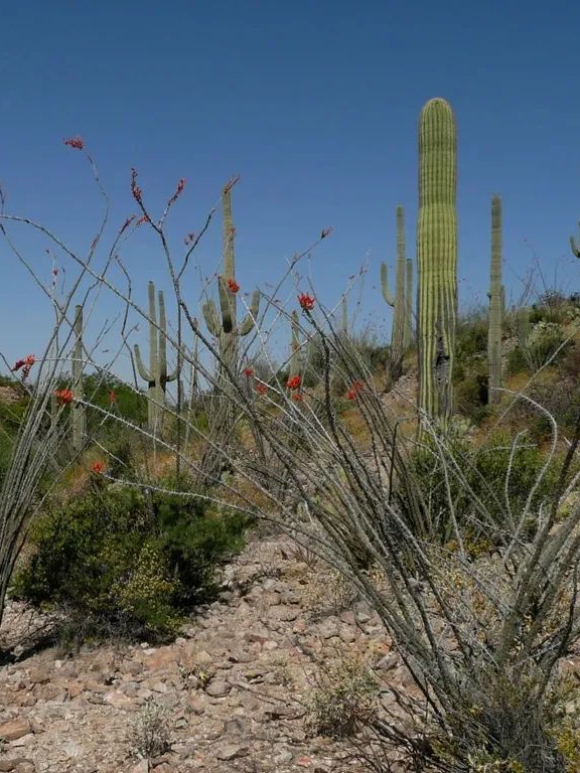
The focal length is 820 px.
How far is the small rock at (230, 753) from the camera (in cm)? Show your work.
Edge pixels: (215, 755), (249, 748)
Physical size ~ 13.2 cm
Size in the image = sqrt((249 - 215)**2 + (755 - 748)**2) = 35 px
Depth = focal length * physical size / size in the image = 820 * 13.2 / 35 = 309.3 cm
